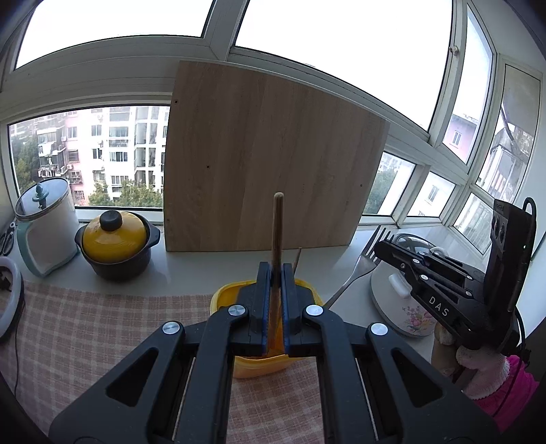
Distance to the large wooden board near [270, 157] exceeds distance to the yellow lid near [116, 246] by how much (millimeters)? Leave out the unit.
131
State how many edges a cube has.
Twelve edges
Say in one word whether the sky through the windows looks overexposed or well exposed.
Overexposed
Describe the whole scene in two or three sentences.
A yellow container holding utensils stands on a surface in front of large windows, with black gripper fingers reaching in from the bottom edge. A wooden board stands upright behind it, a pot and a pale kettle-like container are on the left, and a gloved hand near a black mechanical device is on the right. Buildings and trees can be seen outside.
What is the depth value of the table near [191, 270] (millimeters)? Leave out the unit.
425
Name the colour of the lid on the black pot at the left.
Yellow
